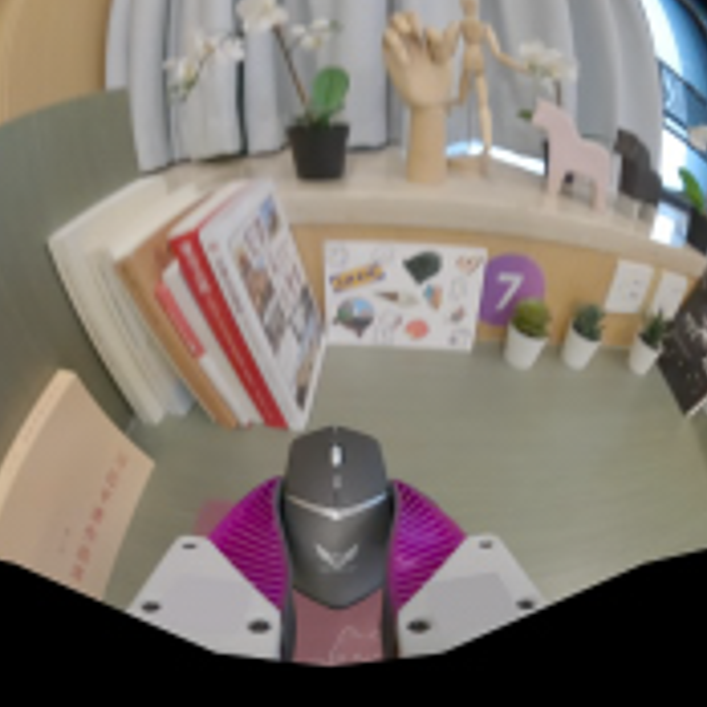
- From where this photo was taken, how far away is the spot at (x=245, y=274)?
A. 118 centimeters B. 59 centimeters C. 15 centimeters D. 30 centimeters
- D
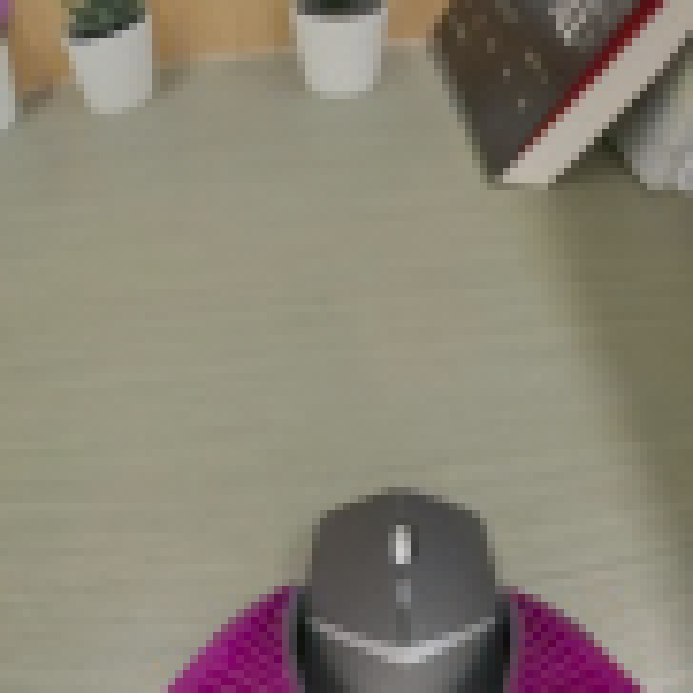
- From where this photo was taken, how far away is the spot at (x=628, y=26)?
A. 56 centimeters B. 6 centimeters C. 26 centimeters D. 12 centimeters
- C
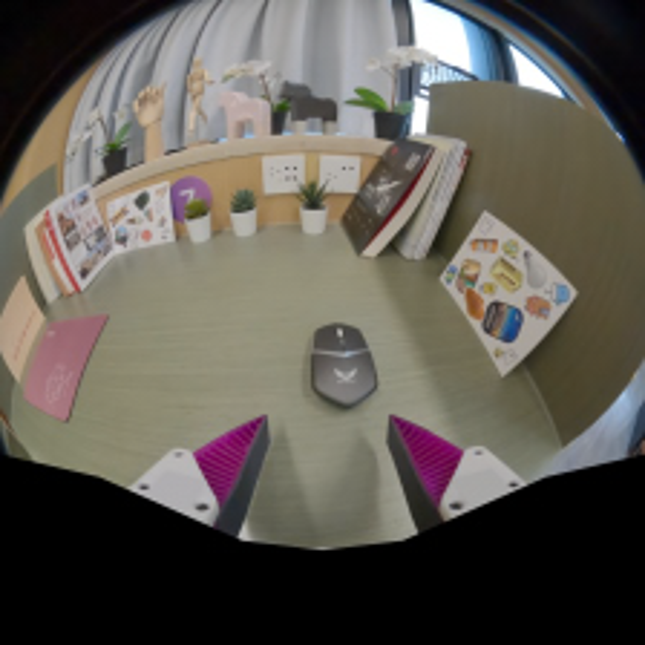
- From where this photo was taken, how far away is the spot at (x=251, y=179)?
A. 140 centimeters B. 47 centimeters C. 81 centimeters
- B
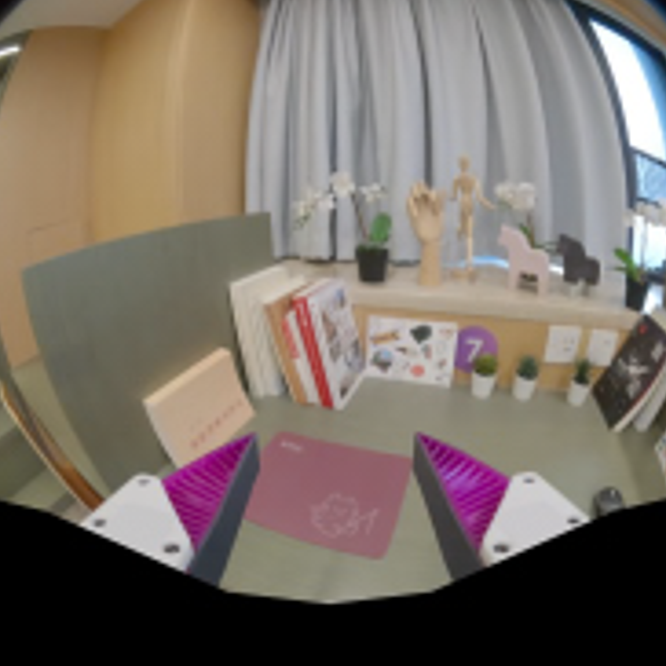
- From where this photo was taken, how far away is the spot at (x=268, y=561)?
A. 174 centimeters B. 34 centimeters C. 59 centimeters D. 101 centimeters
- B
